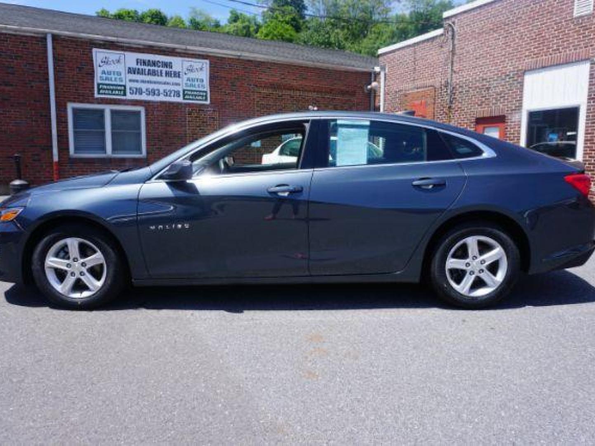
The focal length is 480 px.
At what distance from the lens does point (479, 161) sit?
4.07 meters

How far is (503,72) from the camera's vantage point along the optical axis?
12817 millimetres

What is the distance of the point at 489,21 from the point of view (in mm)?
13120

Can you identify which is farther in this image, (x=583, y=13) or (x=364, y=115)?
(x=583, y=13)

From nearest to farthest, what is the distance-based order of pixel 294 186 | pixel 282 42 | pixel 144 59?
pixel 294 186 < pixel 144 59 < pixel 282 42

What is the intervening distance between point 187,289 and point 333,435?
2693 mm

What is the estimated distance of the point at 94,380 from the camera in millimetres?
2850

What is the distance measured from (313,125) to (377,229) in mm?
1033

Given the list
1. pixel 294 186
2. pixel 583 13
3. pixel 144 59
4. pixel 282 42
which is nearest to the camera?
pixel 294 186

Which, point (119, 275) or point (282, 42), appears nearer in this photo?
point (119, 275)

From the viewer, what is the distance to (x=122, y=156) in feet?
45.3

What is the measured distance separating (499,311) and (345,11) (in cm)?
5915

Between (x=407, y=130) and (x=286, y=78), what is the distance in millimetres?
12538

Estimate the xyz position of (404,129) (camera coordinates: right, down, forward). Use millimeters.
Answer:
(915, -803, 4139)

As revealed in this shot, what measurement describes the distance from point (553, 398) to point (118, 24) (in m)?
17.6

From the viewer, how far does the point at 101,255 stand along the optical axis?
3.96 metres

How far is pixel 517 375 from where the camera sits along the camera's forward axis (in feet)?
9.58

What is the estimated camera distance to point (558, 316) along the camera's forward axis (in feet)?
12.9

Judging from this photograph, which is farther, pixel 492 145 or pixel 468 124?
pixel 468 124

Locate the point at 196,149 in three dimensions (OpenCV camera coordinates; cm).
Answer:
(-84, -61, 401)

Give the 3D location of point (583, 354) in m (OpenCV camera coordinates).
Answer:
(1.90, 0.87, 3.23)

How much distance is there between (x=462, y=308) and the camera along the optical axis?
4087 mm

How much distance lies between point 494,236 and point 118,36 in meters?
12.7
